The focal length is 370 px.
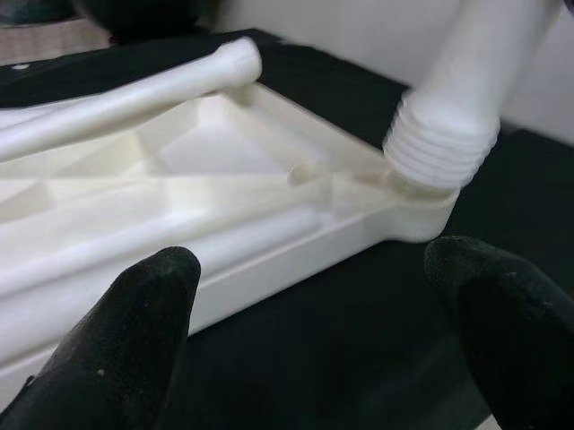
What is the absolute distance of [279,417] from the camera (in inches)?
7.12

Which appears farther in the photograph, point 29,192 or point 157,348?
point 29,192

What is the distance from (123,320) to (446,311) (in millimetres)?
75

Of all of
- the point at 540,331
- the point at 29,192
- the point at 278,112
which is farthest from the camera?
the point at 278,112

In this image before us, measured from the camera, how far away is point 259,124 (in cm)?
37.2

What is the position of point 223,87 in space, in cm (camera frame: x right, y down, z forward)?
(-7.5, -14.1, 40.6)

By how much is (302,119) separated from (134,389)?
0.341m

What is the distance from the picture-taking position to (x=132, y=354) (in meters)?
0.063

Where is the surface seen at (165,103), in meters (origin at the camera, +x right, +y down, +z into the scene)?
(-0.133, -0.116, 0.382)

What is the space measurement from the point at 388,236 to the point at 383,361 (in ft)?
0.307

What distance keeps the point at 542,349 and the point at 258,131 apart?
0.337m

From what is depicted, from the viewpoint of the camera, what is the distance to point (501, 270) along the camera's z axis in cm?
7.4

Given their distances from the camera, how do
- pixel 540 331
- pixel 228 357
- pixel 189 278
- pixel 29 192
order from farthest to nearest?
pixel 29 192 > pixel 228 357 > pixel 189 278 > pixel 540 331

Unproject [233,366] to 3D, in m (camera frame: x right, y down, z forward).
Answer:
(-0.031, 0.084, 0.197)

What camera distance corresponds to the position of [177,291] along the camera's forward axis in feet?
0.264

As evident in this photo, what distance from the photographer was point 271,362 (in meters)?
0.200

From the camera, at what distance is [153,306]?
0.071 metres

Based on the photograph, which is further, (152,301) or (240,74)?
(240,74)

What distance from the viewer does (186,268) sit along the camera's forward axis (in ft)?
0.294

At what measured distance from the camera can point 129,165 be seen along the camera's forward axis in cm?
33.7

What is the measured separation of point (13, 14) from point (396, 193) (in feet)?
3.881

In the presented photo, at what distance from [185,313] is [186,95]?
35.2cm

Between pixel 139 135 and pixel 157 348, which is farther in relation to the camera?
pixel 139 135
